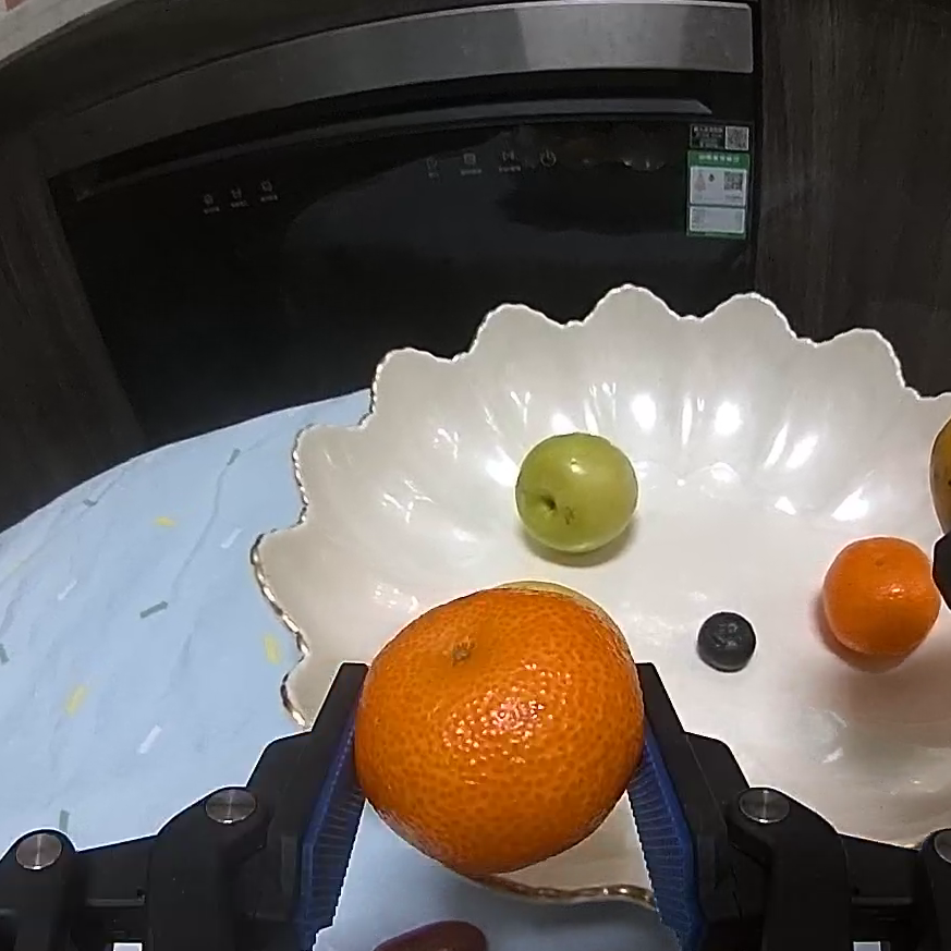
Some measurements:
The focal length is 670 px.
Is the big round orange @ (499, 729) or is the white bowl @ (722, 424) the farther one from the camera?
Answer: The white bowl, I'd say.
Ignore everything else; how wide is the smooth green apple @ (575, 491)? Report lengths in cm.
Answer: I'd put it at 4.8 cm.
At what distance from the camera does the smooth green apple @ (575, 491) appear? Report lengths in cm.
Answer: That's 24.9 cm.
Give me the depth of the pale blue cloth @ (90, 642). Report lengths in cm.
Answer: Looks like 26.6 cm.
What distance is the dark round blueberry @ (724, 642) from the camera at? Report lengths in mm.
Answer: I'd say 221 mm.
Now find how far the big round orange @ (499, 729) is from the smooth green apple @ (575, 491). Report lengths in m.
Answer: The distance is about 0.170 m.
